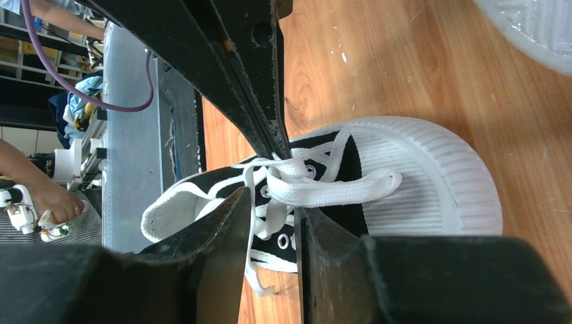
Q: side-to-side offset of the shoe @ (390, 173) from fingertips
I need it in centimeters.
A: 4.9 cm right.
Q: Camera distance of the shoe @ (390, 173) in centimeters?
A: 11.5 cm.
